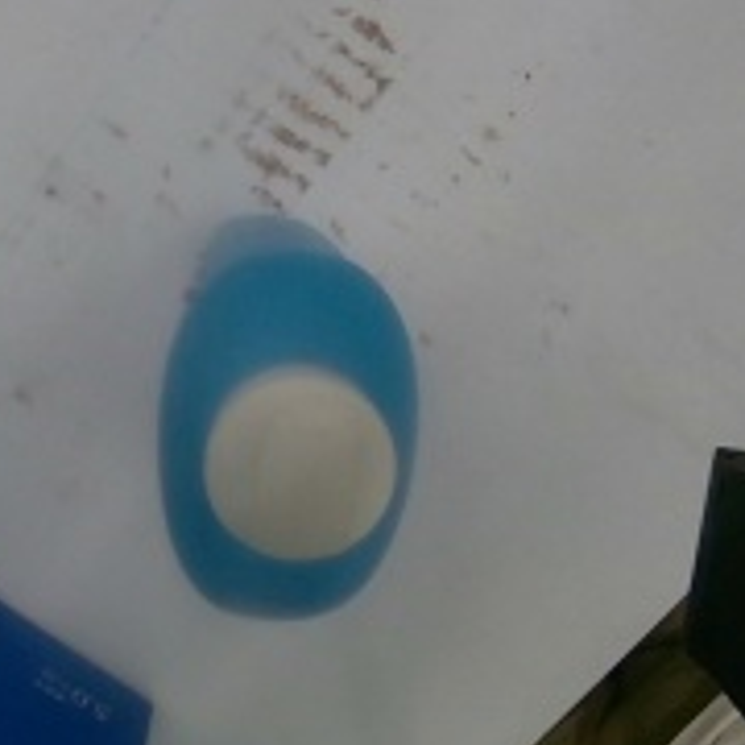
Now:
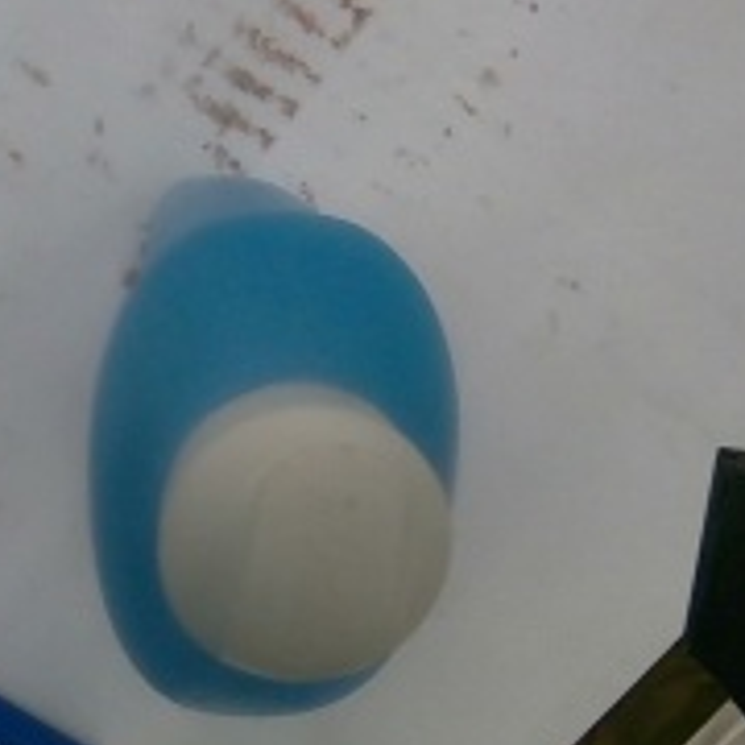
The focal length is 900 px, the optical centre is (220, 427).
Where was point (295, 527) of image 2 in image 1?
[291, 448]
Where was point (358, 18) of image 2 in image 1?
[380, 86]
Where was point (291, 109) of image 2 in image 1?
[324, 160]
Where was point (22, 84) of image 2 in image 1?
[105, 139]
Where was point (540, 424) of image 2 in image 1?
[536, 426]
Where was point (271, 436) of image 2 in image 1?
[278, 392]
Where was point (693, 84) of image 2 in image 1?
[667, 139]
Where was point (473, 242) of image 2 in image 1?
[478, 270]
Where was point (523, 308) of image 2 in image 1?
[521, 326]
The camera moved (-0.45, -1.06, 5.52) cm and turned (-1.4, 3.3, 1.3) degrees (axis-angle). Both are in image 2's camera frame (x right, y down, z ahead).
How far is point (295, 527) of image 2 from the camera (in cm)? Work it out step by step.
Same point in image 1: (291, 448)
Lens distortion: small
With the camera's turn undone = (291, 448) rotated by (1.4, -3.3, -1.3) degrees = (239, 425)
Shift in y = 425 - 527 = -102 px
Pixels from centre = 425 - 427 = -2 px
Depth = (focal length * move down - pixels from centre * move ahead) / shift = (900 * (-1.06) - (-2) * 5.52) / (-102) = (-954 - (-11.04)) / (-102) = -942.96 / (-102) = 9.2 cm
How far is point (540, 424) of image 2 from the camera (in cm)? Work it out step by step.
Same point in image 1: (536, 426)
Lens distortion: small
With the camera's turn undone = (536, 426) rotated by (1.4, -3.3, -1.3) degrees = (479, 398)
Shift in x = 479 - 540 = -61 px
Pixels from centre = 479 - 220 = 259 px
Depth = (focal length * move right - pixels from centre * move ahead) / shift = (900 * (-0.45) - 259 * 5.52) / (-61) = (-405 - 1429.68) / (-61) = -1834.68 / (-61) = 30.1 cm
